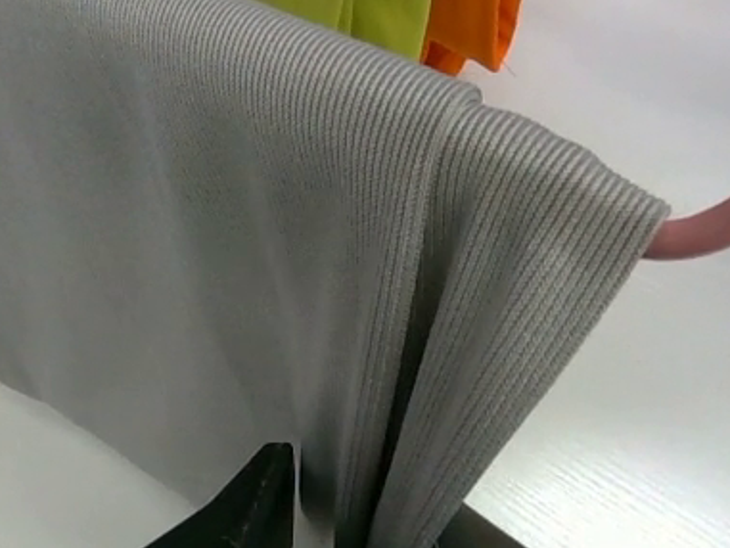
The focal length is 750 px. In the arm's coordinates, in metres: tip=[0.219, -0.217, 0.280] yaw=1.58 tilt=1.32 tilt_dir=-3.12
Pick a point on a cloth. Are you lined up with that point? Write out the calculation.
Cloth: pixel (219, 228)
Where the gripper would land, going straight down: (338, 461)
Offset right in the picture: about -0.019 m
Offset up in the picture: about 0.028 m
Picture right, in the arm's axes = (cos(yaw), sin(yaw)) = (cos(1.58), sin(1.58)) = (-0.009, 1.000)
Picture up, in the arm's axes = (-sin(yaw), cos(yaw)) = (-1.000, -0.009)
Move = offset right * picture right + offset up * picture up = -0.019 * (-0.009, 1.000) + 0.028 * (-1.000, -0.009) = (-0.028, -0.019) m
Target = tip + move = (0.219, -0.217) + (-0.028, -0.019) = (0.191, -0.236) m
Length of the move = sqrt((-0.028)^2 + (-0.019)^2) = 0.034 m
Lined up (within 0.02 m)? 0.034 >= 0.02, so no
